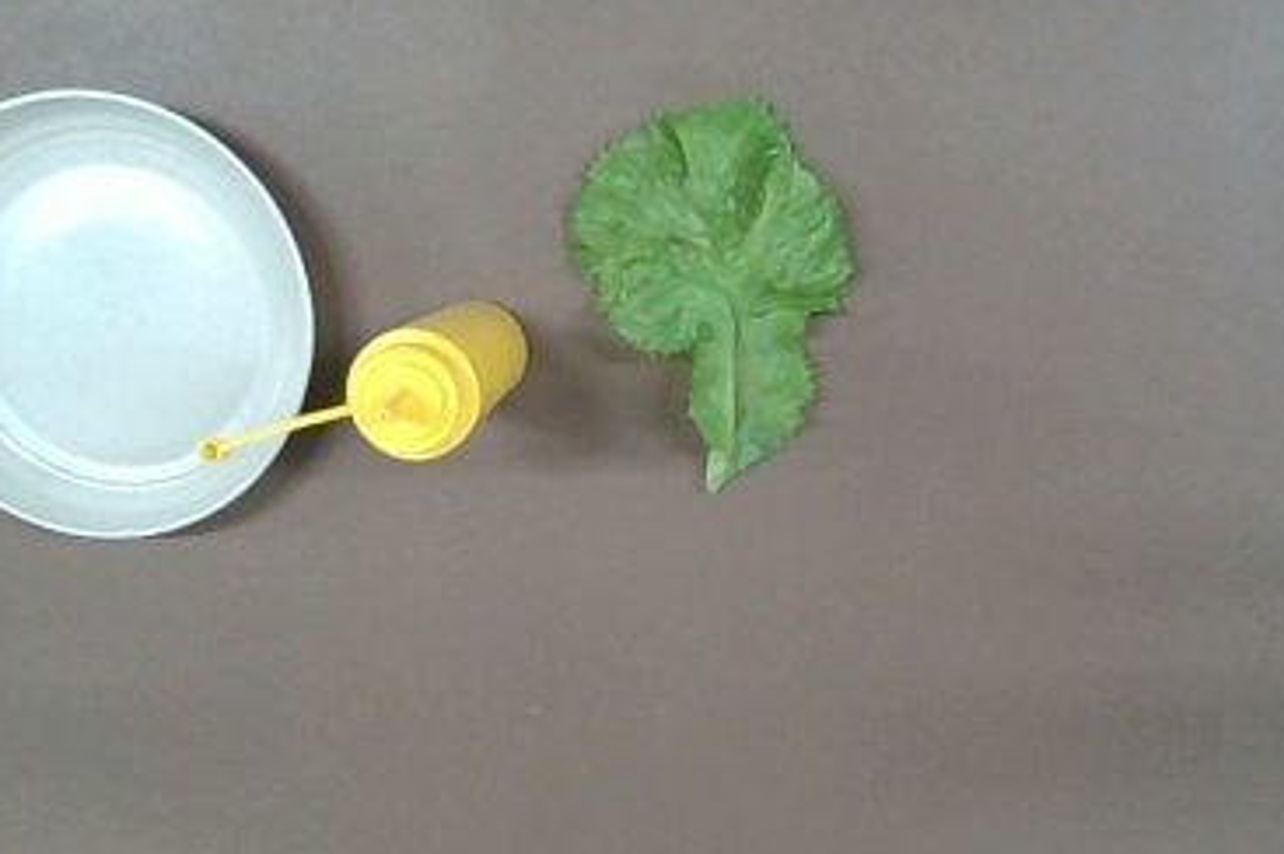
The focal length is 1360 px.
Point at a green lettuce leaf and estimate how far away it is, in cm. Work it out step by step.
Pixel: (704, 236)
Edges: (641, 131), (809, 402)
Apparent size = √((809 - 641)² + (402 - 131)²) = 319 px
True size ≈ 14.1 cm
Distance from the camera = focal length × true size / apparent size = 1360 × 14.1 / 319 = 60.1 cm
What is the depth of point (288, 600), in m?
0.649
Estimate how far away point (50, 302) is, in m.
0.617
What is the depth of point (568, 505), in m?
0.637
